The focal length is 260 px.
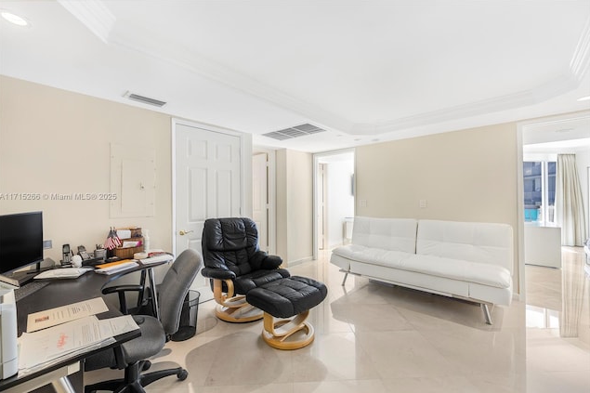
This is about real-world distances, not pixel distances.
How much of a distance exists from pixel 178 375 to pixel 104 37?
2.37 metres

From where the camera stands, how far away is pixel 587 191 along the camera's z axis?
6089 mm

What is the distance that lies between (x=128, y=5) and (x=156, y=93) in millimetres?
1005

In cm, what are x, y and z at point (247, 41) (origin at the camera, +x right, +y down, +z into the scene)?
(-34, -113, 187)

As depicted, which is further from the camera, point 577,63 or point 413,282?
point 413,282

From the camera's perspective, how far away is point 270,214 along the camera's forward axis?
5.04 m

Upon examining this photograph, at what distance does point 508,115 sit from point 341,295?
3.06 metres

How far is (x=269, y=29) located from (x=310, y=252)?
14.3ft

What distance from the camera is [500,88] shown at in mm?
2686

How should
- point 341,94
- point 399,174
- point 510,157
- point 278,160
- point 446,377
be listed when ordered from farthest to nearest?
point 278,160 > point 399,174 > point 510,157 > point 341,94 > point 446,377

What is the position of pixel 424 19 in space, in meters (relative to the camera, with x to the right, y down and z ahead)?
(0.83, -1.14, 1.66)

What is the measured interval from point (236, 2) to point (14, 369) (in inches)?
75.2

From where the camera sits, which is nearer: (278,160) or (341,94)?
(341,94)

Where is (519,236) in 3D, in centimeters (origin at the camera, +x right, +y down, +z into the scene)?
(288, 51, 331)

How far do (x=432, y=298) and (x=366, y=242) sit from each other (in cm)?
117

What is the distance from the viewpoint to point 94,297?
4.95 feet

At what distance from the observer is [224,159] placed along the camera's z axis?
3610 millimetres

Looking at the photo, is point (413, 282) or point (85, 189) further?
point (413, 282)

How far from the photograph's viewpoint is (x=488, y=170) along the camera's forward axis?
3510 millimetres

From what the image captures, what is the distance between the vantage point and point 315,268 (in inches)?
192

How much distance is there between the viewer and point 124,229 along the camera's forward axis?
259 cm

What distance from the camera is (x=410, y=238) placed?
373 centimetres

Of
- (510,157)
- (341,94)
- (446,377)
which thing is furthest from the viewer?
(510,157)
